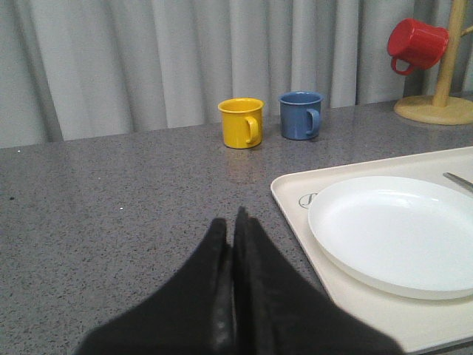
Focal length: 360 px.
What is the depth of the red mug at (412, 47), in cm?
62.0
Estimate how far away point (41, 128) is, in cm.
69.8
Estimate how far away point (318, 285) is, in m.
0.326
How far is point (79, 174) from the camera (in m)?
0.563
